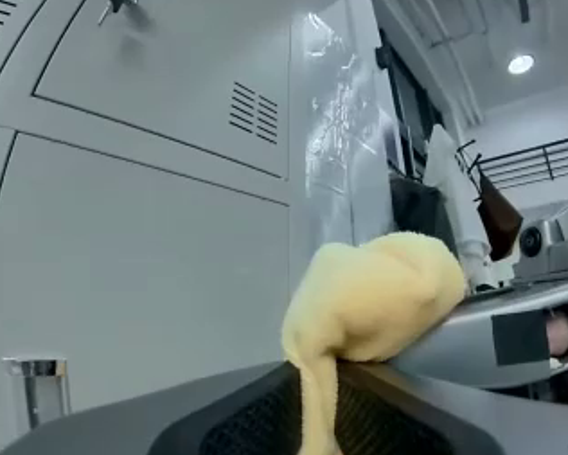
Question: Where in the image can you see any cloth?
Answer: column 347, row 333

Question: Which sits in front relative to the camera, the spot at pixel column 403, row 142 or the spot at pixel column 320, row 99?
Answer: The spot at pixel column 320, row 99

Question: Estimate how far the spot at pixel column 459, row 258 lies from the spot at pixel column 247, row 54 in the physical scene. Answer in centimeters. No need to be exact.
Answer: Roughly 93 centimeters

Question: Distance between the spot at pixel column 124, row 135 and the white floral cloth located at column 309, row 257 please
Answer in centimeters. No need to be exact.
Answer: Not in view

